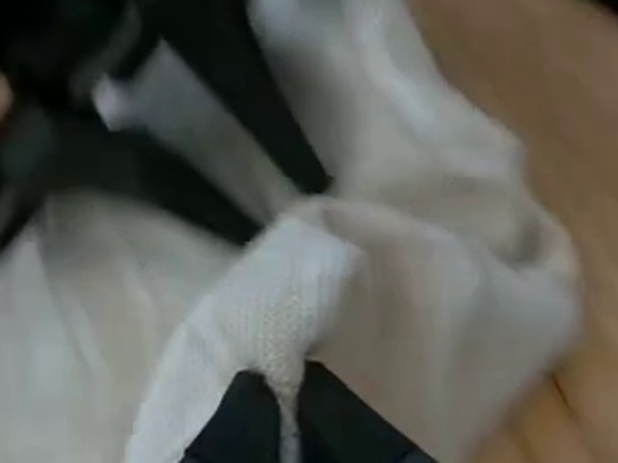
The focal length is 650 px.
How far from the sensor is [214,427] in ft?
0.26

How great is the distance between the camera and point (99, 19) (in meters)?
0.18

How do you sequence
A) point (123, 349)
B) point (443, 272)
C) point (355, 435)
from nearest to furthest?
point (355, 435)
point (443, 272)
point (123, 349)

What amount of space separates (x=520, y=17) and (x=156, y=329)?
0.484ft

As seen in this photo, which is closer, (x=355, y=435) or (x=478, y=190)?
(x=355, y=435)

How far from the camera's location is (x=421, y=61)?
0.658ft

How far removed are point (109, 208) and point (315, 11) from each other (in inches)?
4.01

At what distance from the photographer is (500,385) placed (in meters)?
0.16

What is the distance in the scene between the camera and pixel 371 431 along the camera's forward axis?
0.264ft

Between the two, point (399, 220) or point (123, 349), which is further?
point (123, 349)

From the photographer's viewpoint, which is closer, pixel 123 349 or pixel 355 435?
pixel 355 435

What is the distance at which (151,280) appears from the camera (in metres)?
0.22

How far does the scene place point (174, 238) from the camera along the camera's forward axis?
225mm

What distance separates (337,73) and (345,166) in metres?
0.03

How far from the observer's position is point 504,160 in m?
0.18

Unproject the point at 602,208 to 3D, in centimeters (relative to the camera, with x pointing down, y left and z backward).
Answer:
(-0.5, -7.1, -17.0)

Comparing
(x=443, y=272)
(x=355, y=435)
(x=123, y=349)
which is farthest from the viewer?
(x=123, y=349)

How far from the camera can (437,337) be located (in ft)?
0.50

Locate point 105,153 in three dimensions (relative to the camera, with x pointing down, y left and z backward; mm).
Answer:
(-23, 60, -187)

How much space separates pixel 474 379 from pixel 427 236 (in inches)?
1.40

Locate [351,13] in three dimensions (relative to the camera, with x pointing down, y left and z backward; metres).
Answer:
(-0.067, -0.012, -0.211)

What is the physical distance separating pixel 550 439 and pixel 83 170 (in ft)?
0.47

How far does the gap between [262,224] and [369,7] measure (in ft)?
0.24
